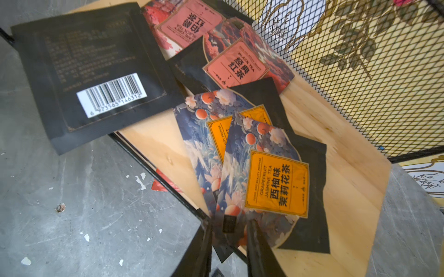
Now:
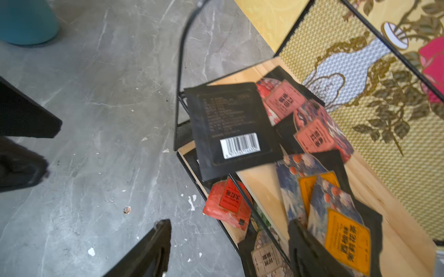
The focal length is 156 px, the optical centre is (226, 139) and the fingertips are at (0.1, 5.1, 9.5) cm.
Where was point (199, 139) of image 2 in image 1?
[42, 98]
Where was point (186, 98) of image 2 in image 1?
[19, 41]
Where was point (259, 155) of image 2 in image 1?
[146, 103]
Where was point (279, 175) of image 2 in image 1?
[180, 123]
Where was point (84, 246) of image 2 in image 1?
[14, 258]
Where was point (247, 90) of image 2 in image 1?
[123, 14]
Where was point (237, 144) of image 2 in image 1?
[108, 94]
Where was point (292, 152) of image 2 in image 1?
[203, 90]
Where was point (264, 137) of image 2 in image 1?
[151, 76]
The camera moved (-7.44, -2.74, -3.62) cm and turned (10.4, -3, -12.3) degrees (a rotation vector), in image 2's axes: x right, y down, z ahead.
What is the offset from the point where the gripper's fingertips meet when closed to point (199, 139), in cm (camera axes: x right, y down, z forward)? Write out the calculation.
Match in image 1: (42, 98)
Lens distortion: small
Without the rotation = (42, 98) rotated by (-10.4, 3, 12.3) degrees = (77, 95)
Shift in x = 77 − 199 = -122 px
Pixels from centre = 77 − 226 = -149 px
Depth = (focal length × move right − pixels from centre × move ahead) / shift = (156 × (-7.44) − (-149) × (-3.62)) / (-122) = (-1160.64 − 539.38) / (-122) = -1700.02 / (-122) = 13.9 cm
Right of the camera = (x − centre x) × depth / focal length = (199 − 226) × 13.9 / 156 = -2.4 cm
Down from the camera = (y − centre y) × depth / focal length = (139 − 139) × 13.9 / 156 = 0.0 cm
From the fingertips = (right, down, depth) − fingertips = (-2.4, 0.0, 13.9) − (0.1, 5.1, 9.5) = (-2.5, -5.1, 4.4) cm
If I closed now, would that point be between the fingertips? no
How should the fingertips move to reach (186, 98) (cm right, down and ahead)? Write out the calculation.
Match in image 1: (19, 41)
Lens distortion: small
Without the rotation = (19, 41) rotated by (-10.4, 3, 12.3) degrees = (78, 48)
Shift in x = 78 − 186 = -108 px
Pixels from centre = 78 − 226 = -148 px
Depth = (focal length × move right − pixels from centre × move ahead) / shift = (156 × (-7.44) − (-148) × (-3.62)) / (-108) = (-1160.64 − 535.76) / (-108) = -1696.4 / (-108) = 15.7 cm
Right of the camera ≈ -4.0 cm
Down from the camera ≈ -3.8 cm
From the fingertips = (right, down, depth) − fingertips = (-4.0, -3.8, 15.7) − (0.1, 5.1, 9.5) = (-4.1, -8.9, 6.2) cm
If I closed now, would that point be between the fingertips? no
